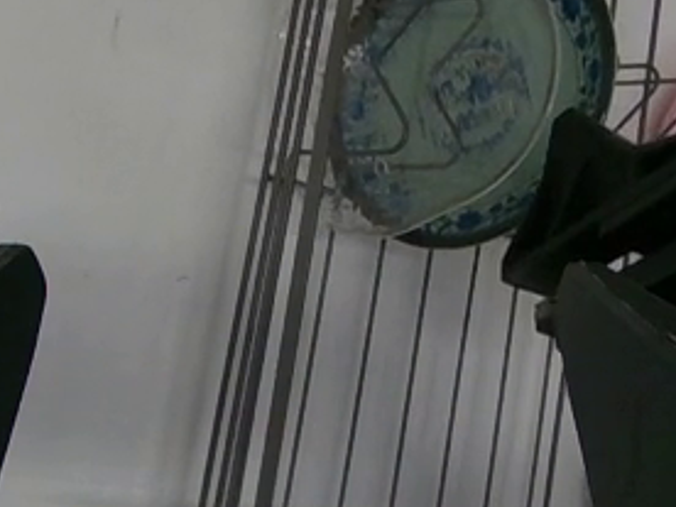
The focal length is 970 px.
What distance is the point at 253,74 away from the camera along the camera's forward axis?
18.13 inches

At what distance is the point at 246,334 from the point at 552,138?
0.594 ft

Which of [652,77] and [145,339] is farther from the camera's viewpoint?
[652,77]

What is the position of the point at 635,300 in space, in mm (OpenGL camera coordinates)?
(37, -6, -121)

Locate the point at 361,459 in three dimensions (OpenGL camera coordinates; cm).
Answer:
(1.2, -10.3, -50.0)

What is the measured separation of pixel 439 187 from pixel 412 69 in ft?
0.204

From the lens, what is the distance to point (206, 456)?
0.456 m

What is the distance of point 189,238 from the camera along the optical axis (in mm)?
447

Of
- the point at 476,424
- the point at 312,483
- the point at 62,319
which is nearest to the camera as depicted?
the point at 62,319

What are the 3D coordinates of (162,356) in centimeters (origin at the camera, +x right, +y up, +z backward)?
(-8.0, -4.6, -44.3)

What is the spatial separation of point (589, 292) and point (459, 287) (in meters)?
0.396

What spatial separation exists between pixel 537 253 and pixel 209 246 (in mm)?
181

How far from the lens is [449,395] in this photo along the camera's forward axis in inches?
20.82

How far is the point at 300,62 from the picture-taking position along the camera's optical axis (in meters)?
0.472

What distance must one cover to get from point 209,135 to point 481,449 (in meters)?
0.233

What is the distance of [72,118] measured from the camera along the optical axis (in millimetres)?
416

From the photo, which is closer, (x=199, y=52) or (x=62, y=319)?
(x=62, y=319)

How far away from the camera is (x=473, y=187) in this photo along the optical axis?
404mm

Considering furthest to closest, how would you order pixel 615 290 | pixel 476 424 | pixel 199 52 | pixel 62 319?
pixel 476 424, pixel 199 52, pixel 62 319, pixel 615 290

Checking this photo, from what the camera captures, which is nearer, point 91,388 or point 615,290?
point 615,290

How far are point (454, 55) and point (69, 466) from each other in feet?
0.812

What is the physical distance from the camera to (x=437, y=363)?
20.59 inches

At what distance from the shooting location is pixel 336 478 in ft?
1.618
